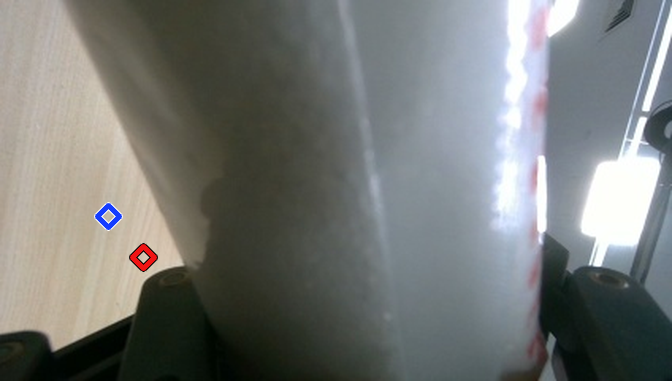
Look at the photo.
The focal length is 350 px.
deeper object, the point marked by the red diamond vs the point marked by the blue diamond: point marked by the red diamond
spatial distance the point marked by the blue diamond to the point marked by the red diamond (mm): 41
